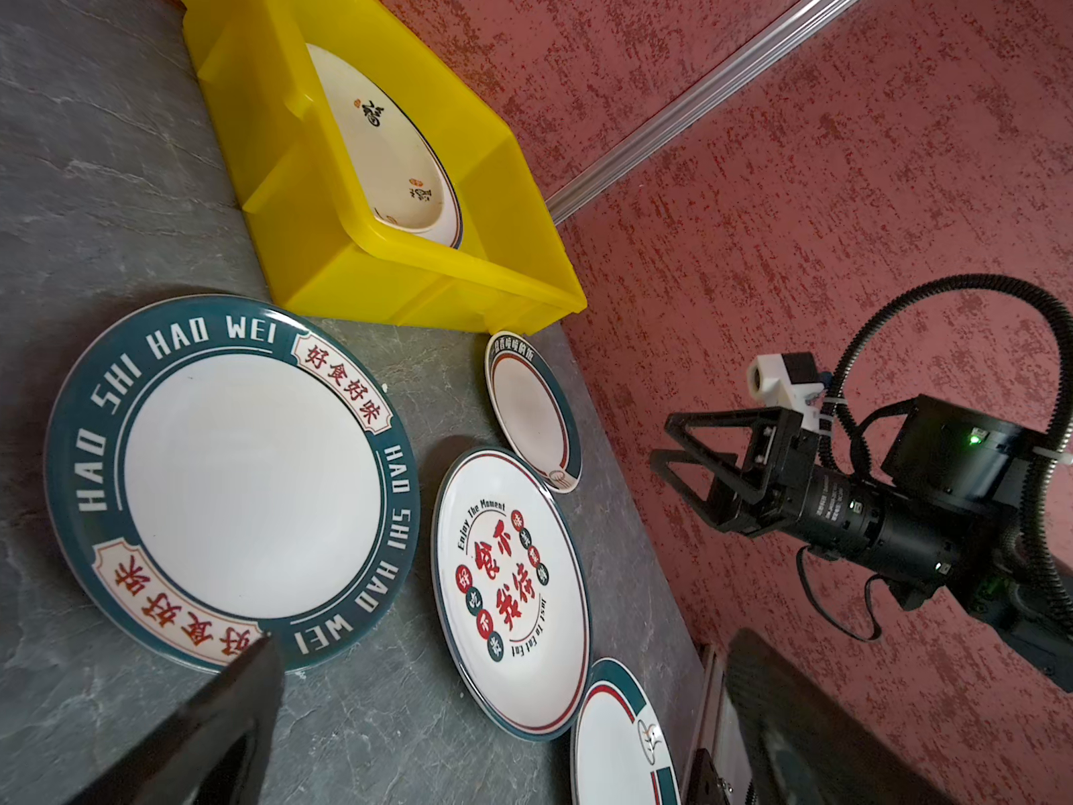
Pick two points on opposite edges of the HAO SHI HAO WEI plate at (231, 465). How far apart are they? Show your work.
True span ≈ 17.9 cm
Edge pixels: (45, 482), (416, 482)
Span in pixels = 416 − 45 = 371 px
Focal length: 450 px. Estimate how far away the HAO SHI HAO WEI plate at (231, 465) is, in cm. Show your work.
Distance = focal length × true span / span in pixels = 450 × 17.9 / 371 = 21.7 cm
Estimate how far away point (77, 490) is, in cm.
16.6
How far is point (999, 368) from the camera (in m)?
0.56
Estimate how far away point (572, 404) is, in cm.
65.5
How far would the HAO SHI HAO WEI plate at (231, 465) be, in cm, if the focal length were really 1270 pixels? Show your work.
Distance = focal length × true span / span in pixels = 1270 × 17.9 / 371 = 61.3 cm
